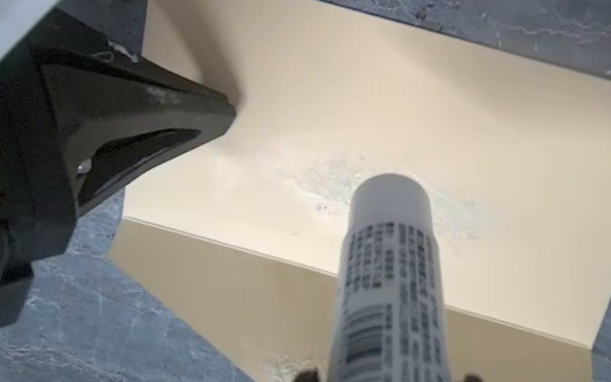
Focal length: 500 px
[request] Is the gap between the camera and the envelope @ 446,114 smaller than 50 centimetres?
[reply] Yes
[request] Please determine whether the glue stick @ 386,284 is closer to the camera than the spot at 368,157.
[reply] Yes
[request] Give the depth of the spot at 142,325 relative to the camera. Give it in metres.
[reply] Approximately 0.269 metres
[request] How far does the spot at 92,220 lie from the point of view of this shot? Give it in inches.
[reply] Approximately 10.0 inches
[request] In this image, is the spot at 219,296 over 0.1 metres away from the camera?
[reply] Yes
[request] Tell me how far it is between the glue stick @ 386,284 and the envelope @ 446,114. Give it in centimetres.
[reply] Approximately 11.0 centimetres
